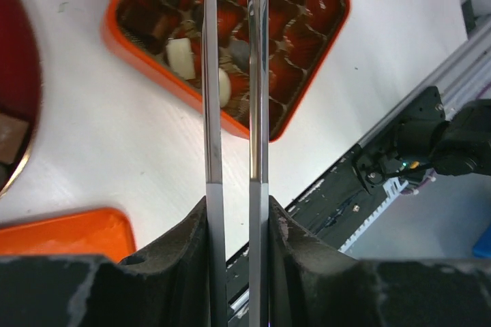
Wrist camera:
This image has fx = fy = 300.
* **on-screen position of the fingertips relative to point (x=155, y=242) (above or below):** above
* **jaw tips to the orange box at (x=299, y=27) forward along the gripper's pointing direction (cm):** 22.4
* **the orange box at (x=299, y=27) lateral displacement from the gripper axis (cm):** right 6.2
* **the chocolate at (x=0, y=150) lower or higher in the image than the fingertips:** higher
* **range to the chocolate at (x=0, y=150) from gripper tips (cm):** 20.9
